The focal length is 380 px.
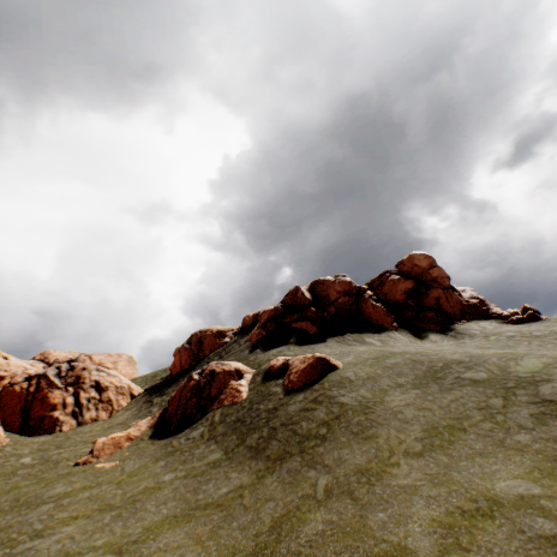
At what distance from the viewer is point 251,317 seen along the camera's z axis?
118 ft

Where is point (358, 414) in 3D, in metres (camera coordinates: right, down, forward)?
(3.17, 5.37, 15.21)

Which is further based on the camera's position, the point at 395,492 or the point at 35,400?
the point at 35,400

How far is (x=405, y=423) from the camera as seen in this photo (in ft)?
46.6

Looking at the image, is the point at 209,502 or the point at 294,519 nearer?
the point at 294,519

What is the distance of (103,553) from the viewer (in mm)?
11332

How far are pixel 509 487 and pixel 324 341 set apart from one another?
16590 mm

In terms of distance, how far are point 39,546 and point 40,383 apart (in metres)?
22.8

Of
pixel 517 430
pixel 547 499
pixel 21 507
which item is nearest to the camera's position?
pixel 547 499

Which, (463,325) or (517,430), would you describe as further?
(463,325)

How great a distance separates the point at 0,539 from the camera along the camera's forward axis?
1373 cm

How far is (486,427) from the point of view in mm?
13151

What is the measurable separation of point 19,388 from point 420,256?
36.4 metres

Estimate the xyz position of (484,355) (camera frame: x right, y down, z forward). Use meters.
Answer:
(10.31, 3.91, 18.99)

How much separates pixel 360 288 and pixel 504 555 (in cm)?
2379

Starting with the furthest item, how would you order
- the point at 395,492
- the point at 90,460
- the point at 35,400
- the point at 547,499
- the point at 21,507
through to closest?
the point at 35,400 > the point at 90,460 > the point at 21,507 > the point at 395,492 > the point at 547,499

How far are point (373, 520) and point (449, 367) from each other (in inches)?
403

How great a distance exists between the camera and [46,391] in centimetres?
3149

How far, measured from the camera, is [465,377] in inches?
664

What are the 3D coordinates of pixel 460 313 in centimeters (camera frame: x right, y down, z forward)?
(1695, 339, 3522)

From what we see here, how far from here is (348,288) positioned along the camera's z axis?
1204 inches

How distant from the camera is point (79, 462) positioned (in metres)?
20.8

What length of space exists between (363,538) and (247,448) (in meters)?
7.57
